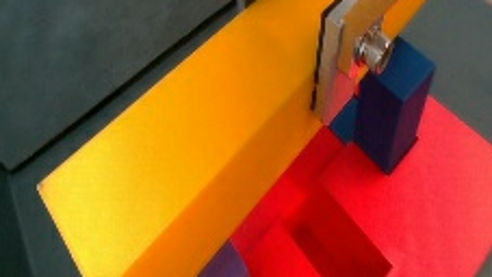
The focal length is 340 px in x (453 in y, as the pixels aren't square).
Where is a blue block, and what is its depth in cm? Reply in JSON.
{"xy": [391, 104], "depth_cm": 18.8}
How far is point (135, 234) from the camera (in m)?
0.094
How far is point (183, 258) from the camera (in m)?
0.109
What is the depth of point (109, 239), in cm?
9.3
